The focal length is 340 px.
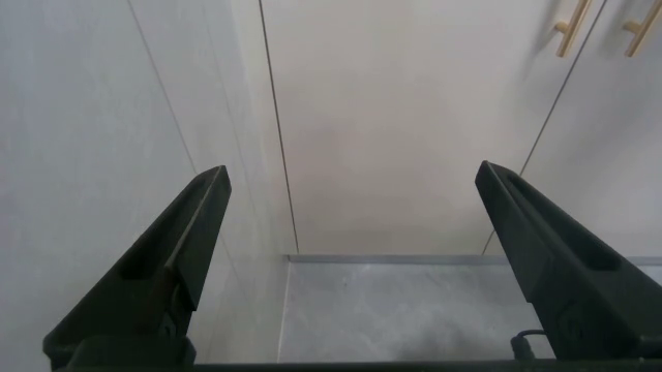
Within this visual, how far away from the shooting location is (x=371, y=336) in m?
0.726

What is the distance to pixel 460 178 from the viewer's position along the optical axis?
2.228ft

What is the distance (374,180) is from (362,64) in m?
0.245

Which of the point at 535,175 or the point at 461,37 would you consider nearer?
the point at 461,37

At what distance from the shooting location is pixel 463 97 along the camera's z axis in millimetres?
555

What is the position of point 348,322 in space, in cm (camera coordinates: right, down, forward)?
(3.9, 29.2, 74.4)

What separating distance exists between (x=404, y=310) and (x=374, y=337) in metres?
0.092

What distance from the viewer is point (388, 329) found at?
73.4 centimetres

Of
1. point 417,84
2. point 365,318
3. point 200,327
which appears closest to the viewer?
point 200,327

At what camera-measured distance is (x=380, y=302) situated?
2.534ft

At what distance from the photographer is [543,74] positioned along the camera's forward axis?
1.730ft

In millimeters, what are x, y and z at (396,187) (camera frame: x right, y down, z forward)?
(137, -6, 701)

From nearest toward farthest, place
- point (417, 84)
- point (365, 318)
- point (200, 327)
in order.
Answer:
point (200, 327)
point (417, 84)
point (365, 318)

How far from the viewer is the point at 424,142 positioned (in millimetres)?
620

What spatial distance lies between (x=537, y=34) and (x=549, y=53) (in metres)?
0.040

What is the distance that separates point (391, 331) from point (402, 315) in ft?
0.144

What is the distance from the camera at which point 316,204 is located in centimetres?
73.5

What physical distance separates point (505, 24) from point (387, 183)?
338mm

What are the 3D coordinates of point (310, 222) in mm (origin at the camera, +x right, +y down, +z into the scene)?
(-45, 74, 777)

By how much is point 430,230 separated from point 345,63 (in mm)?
457

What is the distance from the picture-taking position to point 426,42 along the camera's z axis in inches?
19.59
